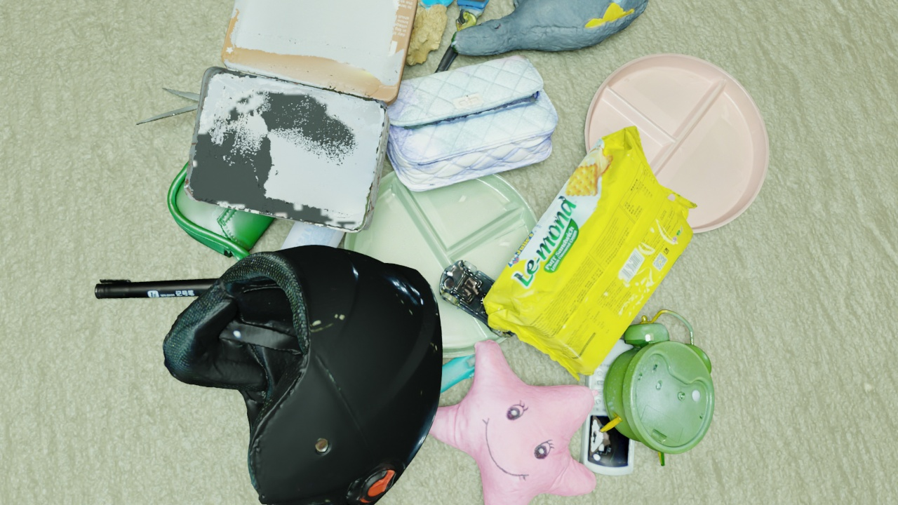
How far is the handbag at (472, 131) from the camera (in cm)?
72.9
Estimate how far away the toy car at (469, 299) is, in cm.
69.8
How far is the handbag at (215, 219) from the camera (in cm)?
70.8
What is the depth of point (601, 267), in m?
0.642
